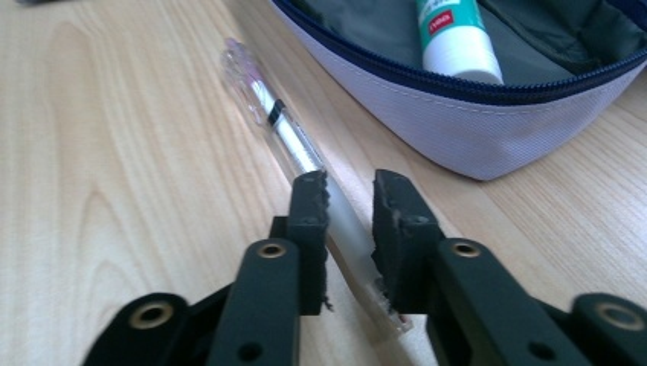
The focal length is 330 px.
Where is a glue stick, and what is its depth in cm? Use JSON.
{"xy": [460, 57], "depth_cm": 11.6}
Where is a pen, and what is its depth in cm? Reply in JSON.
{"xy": [257, 99], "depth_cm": 14.5}
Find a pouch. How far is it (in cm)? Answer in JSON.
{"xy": [484, 127], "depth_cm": 10.5}
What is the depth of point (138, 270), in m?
0.109
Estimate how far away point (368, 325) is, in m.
0.099
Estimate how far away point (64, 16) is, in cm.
19.2
